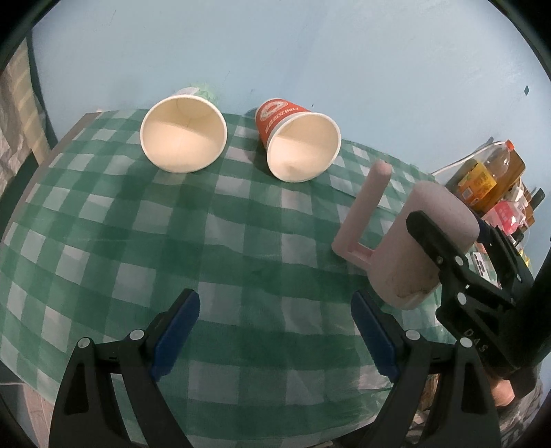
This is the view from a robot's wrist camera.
For this image, is the green checked tablecloth at pixel (214, 241) less than 0.3 m away from the camera?
(A) Yes
(B) No
A
Checking: how far is the green paper cup at pixel (184, 133) from my camera right now?
(A) 0.721 m
(B) 0.208 m
(C) 0.388 m
B
Need the closer of the red paper cup at pixel (300, 145) and the pink mug at pixel (413, 255) to the camera.
(A) the pink mug
(B) the red paper cup
A
Which is at a greater distance from the camera, the surface at (175, 345) or the surface at (233, 122)?
(A) the surface at (175, 345)
(B) the surface at (233, 122)
B
how far apart the pink mug at pixel (413, 255) and the surface at (397, 273)
In meters, please.
0.022 m
is the surface at (355, 192) more distant from the lens than the surface at (346, 287)
(A) Yes
(B) No
A
